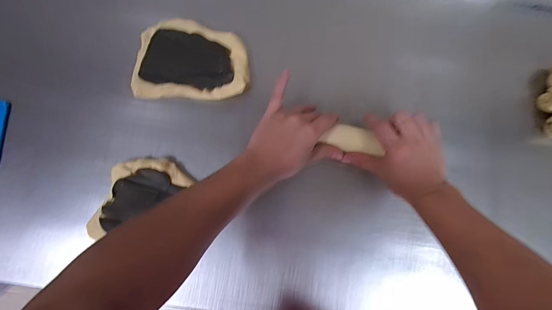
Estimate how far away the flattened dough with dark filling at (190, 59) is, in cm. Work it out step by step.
Endpoints: (132, 71), (250, 71)
Real size ≈ 19.8 cm
Size in the image = 250 − 132 = 118 px
Focal length ≈ 270 px
Depth = focal length × real size ÷ size in the image = 270 × 19.8 ÷ 118 = 45.3 cm
